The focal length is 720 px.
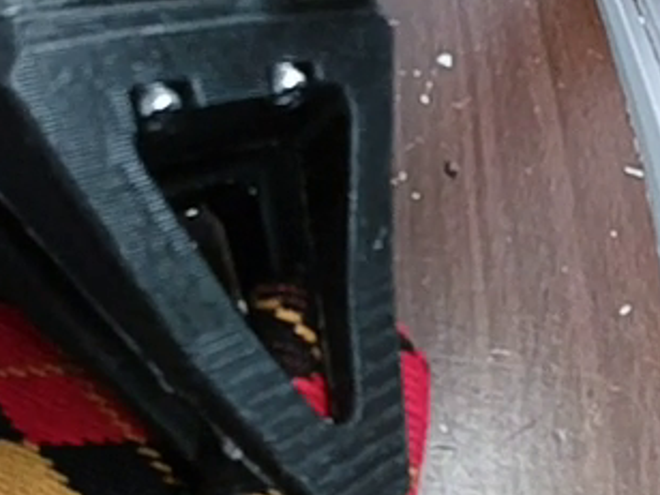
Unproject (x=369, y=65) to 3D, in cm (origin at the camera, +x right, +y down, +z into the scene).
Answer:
(0.6, -2.8, 10.8)

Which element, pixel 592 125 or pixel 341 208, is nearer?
pixel 341 208

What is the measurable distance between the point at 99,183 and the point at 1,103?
15 mm

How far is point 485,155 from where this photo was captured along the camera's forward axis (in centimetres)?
19.5

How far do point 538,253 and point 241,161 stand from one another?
0.303 ft

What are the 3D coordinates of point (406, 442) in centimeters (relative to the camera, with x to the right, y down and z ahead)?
(1.1, 2.9, 10.4)

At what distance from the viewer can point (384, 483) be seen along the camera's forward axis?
0.10 m

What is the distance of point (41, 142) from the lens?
75 millimetres

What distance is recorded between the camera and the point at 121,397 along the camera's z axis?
104 millimetres

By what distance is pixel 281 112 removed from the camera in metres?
0.10

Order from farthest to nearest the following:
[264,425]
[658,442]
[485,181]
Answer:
[485,181]
[658,442]
[264,425]

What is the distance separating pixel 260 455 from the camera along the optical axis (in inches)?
3.61

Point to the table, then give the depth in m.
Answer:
(534, 155), 0.200 m

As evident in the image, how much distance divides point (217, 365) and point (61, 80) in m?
0.04

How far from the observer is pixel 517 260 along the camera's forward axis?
0.17 m

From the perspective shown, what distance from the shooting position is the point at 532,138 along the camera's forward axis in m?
0.21

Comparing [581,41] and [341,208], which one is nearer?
[341,208]

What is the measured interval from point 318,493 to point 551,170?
5.33 inches
